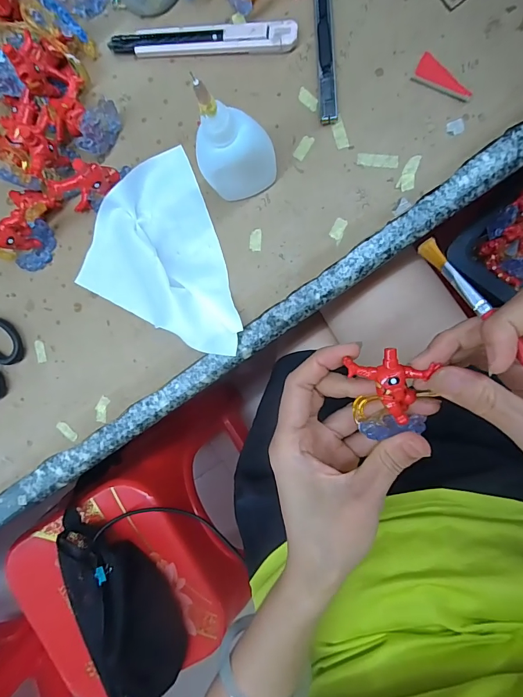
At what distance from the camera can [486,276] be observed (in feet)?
1.31

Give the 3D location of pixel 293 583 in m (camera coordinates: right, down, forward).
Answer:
(0.019, 0.137, 0.222)

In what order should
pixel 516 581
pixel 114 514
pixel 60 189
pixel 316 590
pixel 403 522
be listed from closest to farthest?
1. pixel 316 590
2. pixel 60 189
3. pixel 516 581
4. pixel 403 522
5. pixel 114 514

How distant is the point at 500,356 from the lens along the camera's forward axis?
0.17 metres

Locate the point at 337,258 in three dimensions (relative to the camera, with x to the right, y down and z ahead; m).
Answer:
(0.052, -0.061, 0.257)

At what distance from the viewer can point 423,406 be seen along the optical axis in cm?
22.2

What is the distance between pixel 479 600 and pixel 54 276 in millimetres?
385

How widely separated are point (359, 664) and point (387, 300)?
0.29m

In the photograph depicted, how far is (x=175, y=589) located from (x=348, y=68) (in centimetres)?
64.4

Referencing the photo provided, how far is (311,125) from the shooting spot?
0.832 ft

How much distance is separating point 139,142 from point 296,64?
12.1cm

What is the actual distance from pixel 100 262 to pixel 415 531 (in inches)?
12.49

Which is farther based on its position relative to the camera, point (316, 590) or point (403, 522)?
point (403, 522)

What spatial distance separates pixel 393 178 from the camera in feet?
0.81

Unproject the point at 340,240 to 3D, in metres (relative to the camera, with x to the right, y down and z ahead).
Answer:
(0.053, -0.072, 0.255)

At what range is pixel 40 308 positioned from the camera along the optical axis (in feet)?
0.96

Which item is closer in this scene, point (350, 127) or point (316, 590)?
point (316, 590)

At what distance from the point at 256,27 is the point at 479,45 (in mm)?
140

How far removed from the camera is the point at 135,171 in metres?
0.26

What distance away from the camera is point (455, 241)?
393mm

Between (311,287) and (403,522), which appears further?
(403,522)

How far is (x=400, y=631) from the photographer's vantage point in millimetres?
279

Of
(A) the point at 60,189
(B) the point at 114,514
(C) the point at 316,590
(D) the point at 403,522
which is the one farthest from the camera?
(B) the point at 114,514
